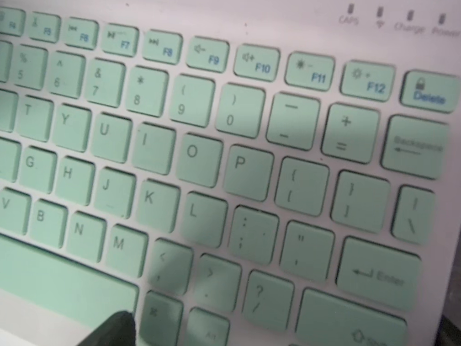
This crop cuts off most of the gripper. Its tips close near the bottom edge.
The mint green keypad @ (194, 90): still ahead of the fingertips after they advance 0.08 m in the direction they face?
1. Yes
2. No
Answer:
2.
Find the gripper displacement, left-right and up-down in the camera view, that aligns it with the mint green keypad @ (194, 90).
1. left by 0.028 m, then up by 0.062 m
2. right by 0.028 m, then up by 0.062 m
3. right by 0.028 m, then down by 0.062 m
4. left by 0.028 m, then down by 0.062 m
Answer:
1.
